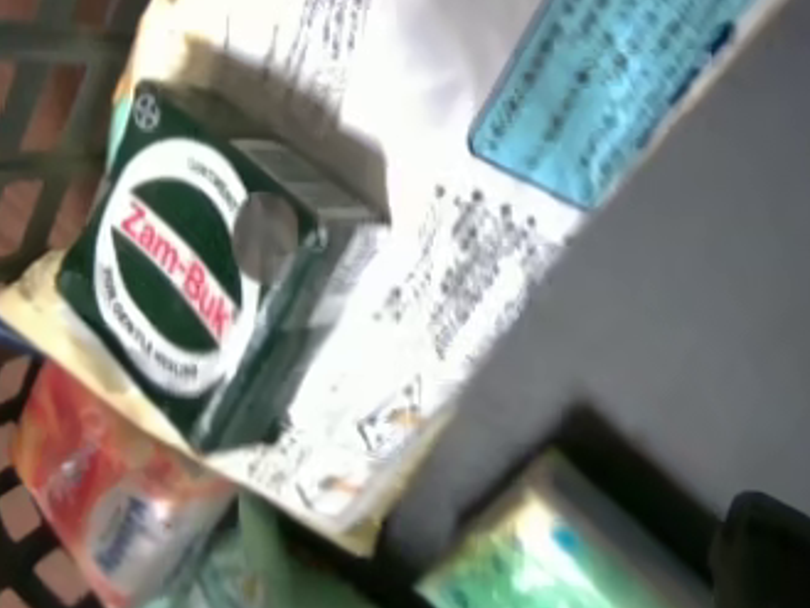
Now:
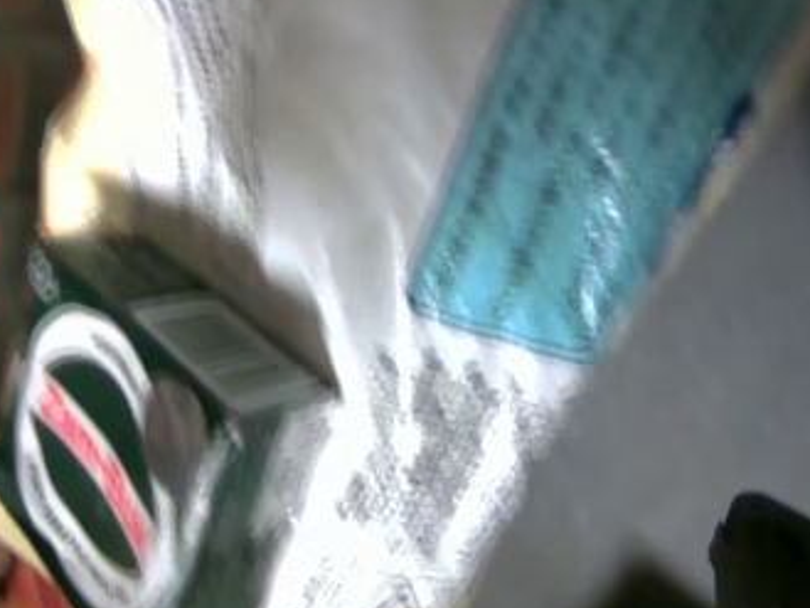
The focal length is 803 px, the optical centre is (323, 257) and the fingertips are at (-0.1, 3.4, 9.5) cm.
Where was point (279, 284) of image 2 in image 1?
[349, 133]
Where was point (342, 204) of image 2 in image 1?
[427, 67]
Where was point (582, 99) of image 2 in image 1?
[617, 8]
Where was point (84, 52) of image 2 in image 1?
out of view
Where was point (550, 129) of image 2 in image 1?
[591, 27]
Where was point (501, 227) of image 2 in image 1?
[545, 97]
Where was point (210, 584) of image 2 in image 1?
[273, 360]
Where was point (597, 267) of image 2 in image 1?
[607, 136]
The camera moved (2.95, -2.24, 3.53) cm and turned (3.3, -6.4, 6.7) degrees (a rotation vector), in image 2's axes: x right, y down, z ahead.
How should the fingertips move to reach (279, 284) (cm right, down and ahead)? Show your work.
Match in image 1: (349, 133)
Lens distortion: small
With the camera's turn undone = (349, 133) rotated by (-3.3, 6.4, -6.7) degrees = (427, 172)
Disparity in x = 427 - 279 = 148 px
Pixels from centre = 427 - 323 = 104 px
Depth = (focal length × move right - pixels from centre × move ahead) / disparity = (803 × 2.95 - 104 × 3.53) / 148 = (2368.85 - 367.12) / 148 = 2001.73 / 148 = 13.5 cm
Right of the camera = (x - centre x) × depth / focal length = (279 - 323) × 13.5 / 803 = -0.7 cm
Down from the camera = (y - centre y) × depth / focal length = (284 - 257) × 13.5 / 803 = 0.5 cm
Offset = (right, down, depth) - fingertips = (-0.7, 0.5, 13.5) - (-0.1, 3.4, 9.5) = (-0.6, -2.9, 4.0) cm
Between the fingers? no
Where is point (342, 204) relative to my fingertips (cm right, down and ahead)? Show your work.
Match in image 1: (427, 67)
Lens distortion: small
With the camera's turn undone = (427, 67) rotated by (-3.3, 6.4, -6.7) degrees = (497, 96)
Disparity in x = 497 - 342 = 155 px
Pixels from centre = 497 - 323 = 174 px
Depth = (focal length × move right - pixels from centre × move ahead) / disparity = (803 × 2.95 - 174 × 3.53) / 155 = (2368.85 - 614.22) / 155 = 1754.63 / 155 = 11.3 cm
Right of the camera = (x - centre x) × depth / focal length = (342 - 323) × 11.3 / 803 = 0.3 cm
Down from the camera = (y - centre y) × depth / focal length = (204 - 257) × 11.3 / 803 = -0.7 cm
Offset = (right, down, depth) - fingertips = (0.3, -0.7, 11.3) - (-0.1, 3.4, 9.5) = (0.4, -4.1, 1.8) cm
Between the fingers? no
